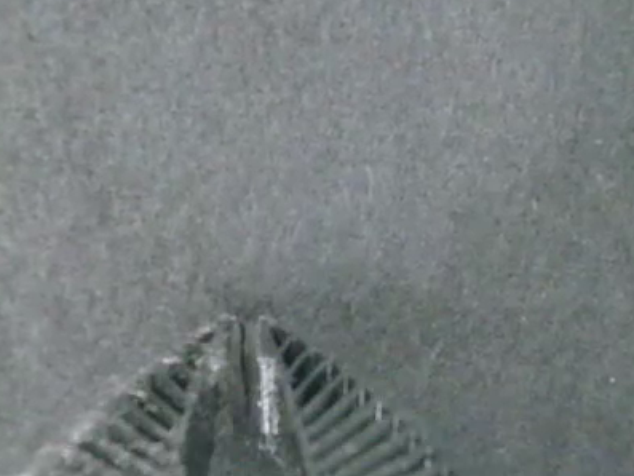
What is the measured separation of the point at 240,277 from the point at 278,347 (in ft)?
0.053

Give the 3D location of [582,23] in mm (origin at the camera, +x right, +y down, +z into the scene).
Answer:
(46, -38, 129)

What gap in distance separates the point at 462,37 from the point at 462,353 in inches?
2.19

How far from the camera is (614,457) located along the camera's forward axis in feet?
0.450

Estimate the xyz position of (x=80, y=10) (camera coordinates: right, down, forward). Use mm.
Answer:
(-38, -37, 116)

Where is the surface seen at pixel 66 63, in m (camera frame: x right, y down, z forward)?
(-0.040, -0.028, 0.117)

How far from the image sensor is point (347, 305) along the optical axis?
0.127 m

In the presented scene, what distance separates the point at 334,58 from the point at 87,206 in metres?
0.048

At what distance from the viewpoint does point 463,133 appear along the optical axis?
128 mm

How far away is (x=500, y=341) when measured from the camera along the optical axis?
0.433 ft

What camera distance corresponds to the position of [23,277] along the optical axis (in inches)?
4.65

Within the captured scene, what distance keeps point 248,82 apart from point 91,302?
4.5 cm

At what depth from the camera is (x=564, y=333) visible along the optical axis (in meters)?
0.134

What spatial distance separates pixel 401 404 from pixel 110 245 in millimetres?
58

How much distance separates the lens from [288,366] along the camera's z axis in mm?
111

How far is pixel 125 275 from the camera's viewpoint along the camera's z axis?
12.1 centimetres

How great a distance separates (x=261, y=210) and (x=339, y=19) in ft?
0.114

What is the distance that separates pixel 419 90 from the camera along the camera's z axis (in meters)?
0.126
